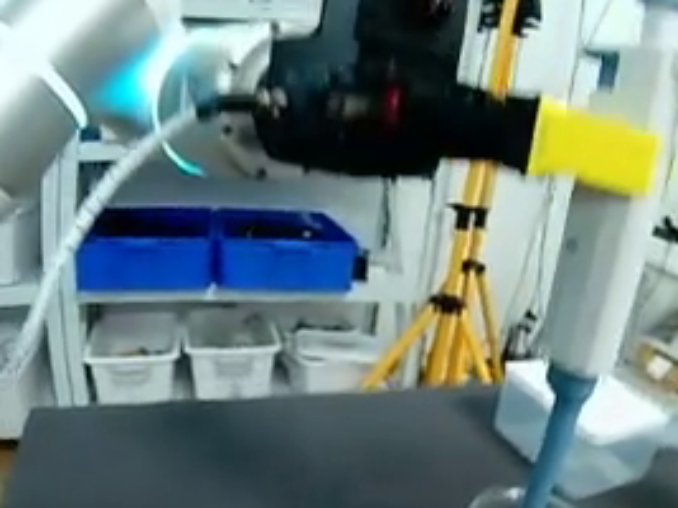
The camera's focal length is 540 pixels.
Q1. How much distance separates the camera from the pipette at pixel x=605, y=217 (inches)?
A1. 6.4 inches

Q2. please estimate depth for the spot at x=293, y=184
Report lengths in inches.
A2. 84.7 inches

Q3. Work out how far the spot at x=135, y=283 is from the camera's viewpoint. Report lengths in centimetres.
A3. 150.1 centimetres

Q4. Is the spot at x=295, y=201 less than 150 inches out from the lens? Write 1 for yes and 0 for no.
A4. 1

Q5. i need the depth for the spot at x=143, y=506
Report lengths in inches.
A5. 12.9 inches

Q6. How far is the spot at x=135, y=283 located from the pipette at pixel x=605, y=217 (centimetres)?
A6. 150.6 centimetres

